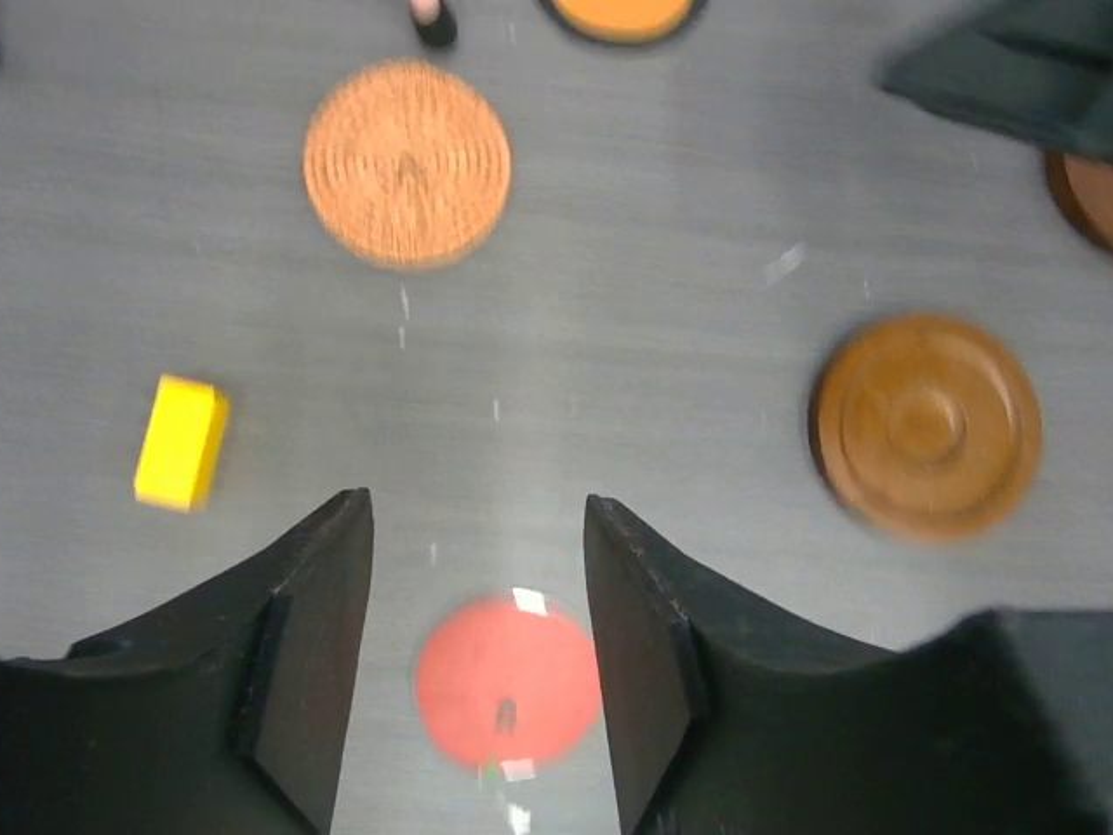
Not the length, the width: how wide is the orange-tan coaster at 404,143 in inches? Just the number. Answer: 4
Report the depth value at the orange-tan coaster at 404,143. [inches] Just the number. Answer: 14
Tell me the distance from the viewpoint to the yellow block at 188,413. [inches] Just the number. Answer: 13
